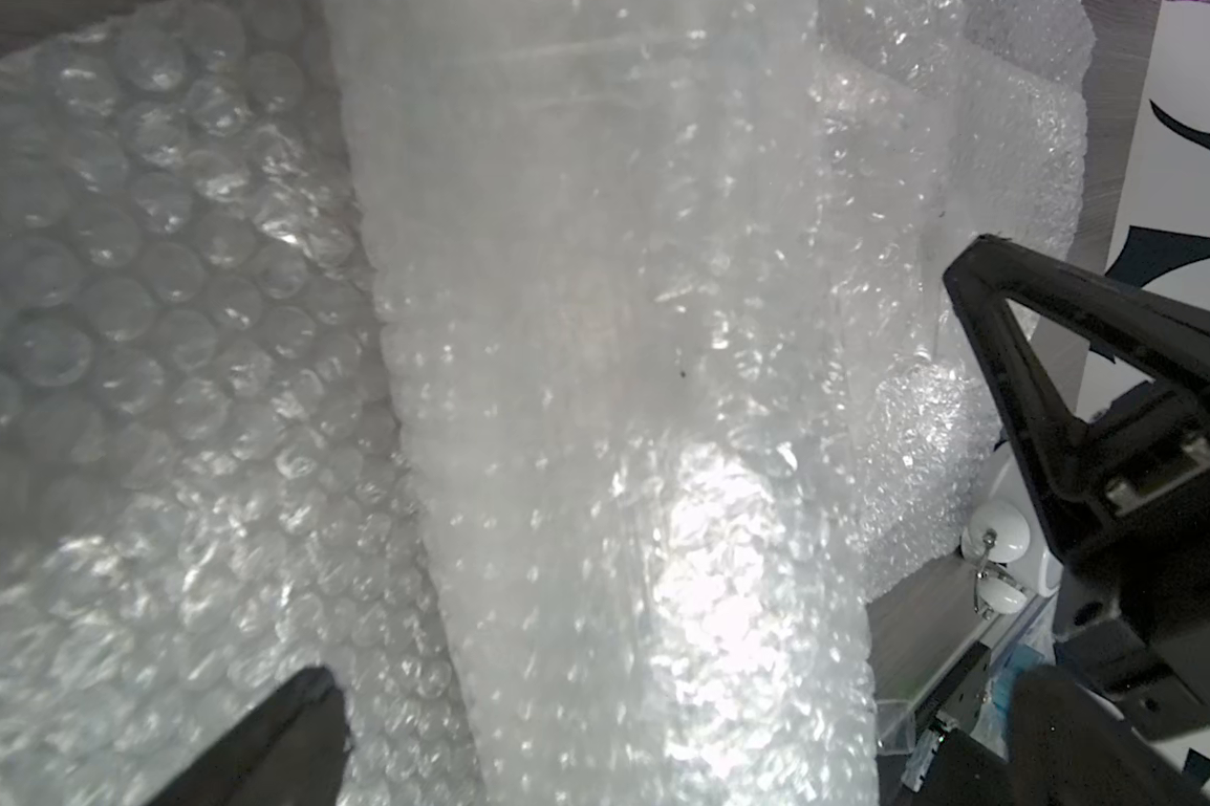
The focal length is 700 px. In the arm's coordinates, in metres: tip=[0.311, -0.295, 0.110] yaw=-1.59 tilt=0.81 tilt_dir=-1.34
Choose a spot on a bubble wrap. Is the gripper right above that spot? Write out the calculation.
Bubble wrap: at (26, 500)
Where the gripper would land: (383, 480)
Gap right in the image ≈ -0.055 m
Gap up in the image ≈ 0.018 m (measured parallel to the ground, though from here the point appears below the landing spot)
Image right, in the arm's axes = (cos(yaw), sin(yaw)) = (cos(-1.59), sin(-1.59)) = (-0.019, -1.000)
Image up, in the arm's axes = (-sin(yaw), cos(yaw)) = (1.000, -0.019)
Move = gap right · image right + gap up · image up = -0.055 · (-0.019, -1.000) + 0.018 · (1.000, -0.019) = (0.019, 0.055) m
New position = tip + move = (0.311, -0.295) + (0.019, 0.055) = (0.330, -0.240) m
Length of the move = √(0.019² + 0.055²) = 0.058 m
Lined up (within 0.02 m)? 0.058 ≥ 0.02, so no
